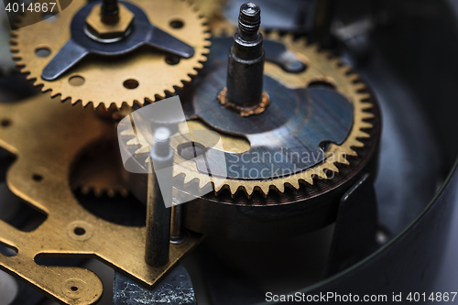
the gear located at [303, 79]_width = 3.0 cm
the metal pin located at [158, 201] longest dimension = 1.7 cm
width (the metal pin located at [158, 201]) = 0.3 cm
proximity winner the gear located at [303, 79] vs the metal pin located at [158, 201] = The metal pin
